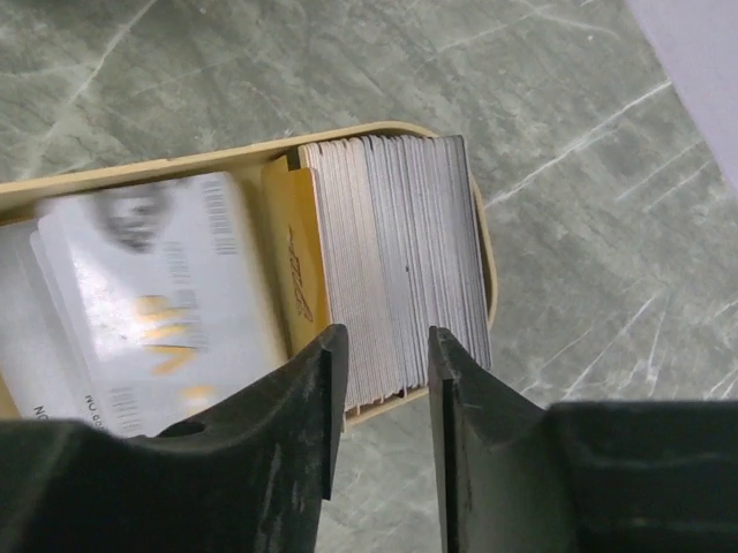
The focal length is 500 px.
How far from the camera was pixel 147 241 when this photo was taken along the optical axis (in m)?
0.159

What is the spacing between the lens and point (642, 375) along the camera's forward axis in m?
0.301

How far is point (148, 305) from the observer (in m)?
0.161

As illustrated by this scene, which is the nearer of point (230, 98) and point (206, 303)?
point (206, 303)

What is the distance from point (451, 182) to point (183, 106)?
10.6 centimetres

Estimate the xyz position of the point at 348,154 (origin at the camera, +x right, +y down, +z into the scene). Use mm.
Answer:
(-6, -39, 161)

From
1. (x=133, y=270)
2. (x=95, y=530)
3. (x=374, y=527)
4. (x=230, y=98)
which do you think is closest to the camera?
(x=95, y=530)

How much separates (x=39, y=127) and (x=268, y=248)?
0.280 feet

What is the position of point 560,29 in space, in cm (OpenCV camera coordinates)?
(10.5, -13.5, 26.3)

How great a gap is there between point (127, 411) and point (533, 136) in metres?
0.222

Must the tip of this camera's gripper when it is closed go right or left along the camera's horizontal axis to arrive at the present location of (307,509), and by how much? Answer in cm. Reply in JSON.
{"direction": "left", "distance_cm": 1.7}

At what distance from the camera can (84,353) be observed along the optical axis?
0.157 meters

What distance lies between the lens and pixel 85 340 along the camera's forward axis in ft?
0.513

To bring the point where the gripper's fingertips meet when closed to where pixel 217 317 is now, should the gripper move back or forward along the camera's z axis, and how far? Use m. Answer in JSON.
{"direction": "forward", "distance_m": 0.019}

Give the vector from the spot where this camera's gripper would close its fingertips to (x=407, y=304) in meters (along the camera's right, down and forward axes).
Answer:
(0.008, -0.008, 0.020)

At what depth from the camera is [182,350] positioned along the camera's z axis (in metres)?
0.165

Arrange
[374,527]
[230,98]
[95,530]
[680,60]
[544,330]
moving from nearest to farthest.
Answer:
[95,530] → [230,98] → [374,527] → [544,330] → [680,60]

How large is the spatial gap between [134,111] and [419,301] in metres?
0.125

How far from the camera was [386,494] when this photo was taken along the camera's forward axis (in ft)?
0.771

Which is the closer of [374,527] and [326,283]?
[326,283]

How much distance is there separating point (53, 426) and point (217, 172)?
0.140 m

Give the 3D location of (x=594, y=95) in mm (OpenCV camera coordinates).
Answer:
(128, -103, 274)

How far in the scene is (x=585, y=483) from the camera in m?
0.031

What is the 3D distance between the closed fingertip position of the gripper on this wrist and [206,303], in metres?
0.061

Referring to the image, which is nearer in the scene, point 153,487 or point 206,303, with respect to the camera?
point 153,487

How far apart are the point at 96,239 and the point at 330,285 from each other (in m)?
0.071

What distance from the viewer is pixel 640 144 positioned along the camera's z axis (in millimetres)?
290
